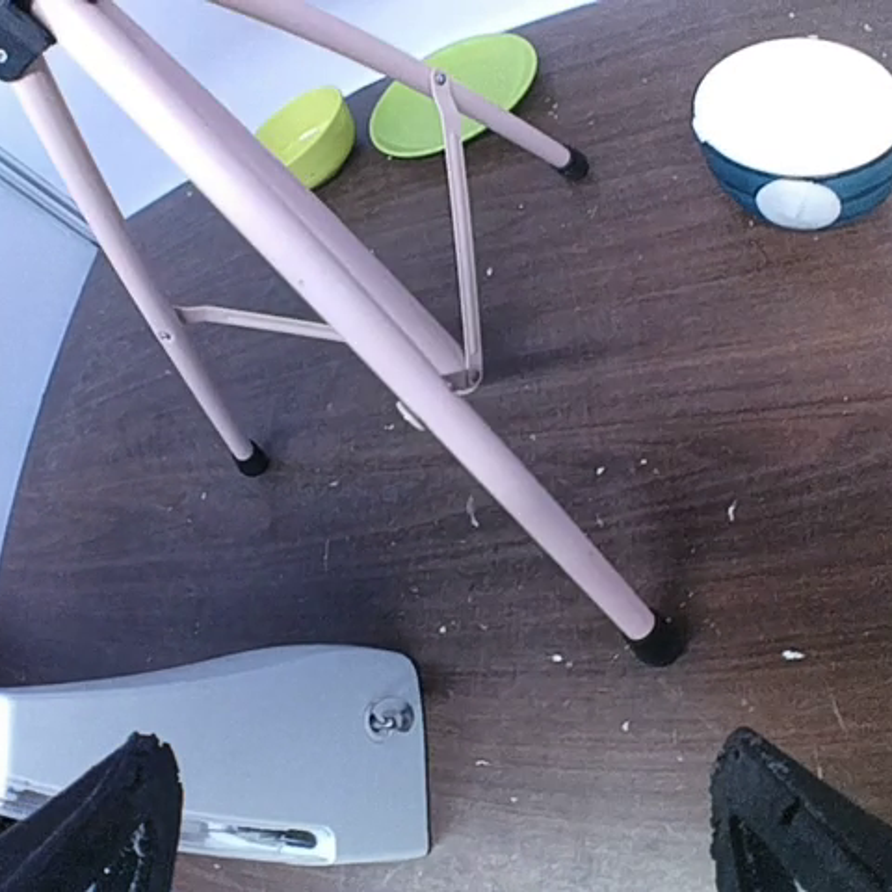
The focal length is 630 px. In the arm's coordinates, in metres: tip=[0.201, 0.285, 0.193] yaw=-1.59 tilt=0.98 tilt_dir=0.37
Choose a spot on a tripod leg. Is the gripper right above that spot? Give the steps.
Tripod leg: pixel (38, 91)
Where the gripper would land: (660, 738)
Offset right in the image ~ -0.095 m
Offset up in the image ~ 0.173 m
Image right, in the arm's axes = (cos(yaw), sin(yaw)) = (cos(-1.59), sin(-1.59)) = (-0.019, -1.000)
Image up, in the arm's axes = (-sin(yaw), cos(yaw)) = (1.000, -0.019)
Move = offset right * image right + offset up * image up = -0.095 * (-0.019, -1.000) + 0.173 * (1.000, -0.019) = (0.175, 0.092) m
New position = tip + move = (0.201, 0.285) + (0.175, 0.092) = (0.376, 0.377) m
Distance to move = sqrt(0.175**2 + 0.092**2) = 0.198 m
Lined up (within 0.02 m)? 0.198 >= 0.02, so no
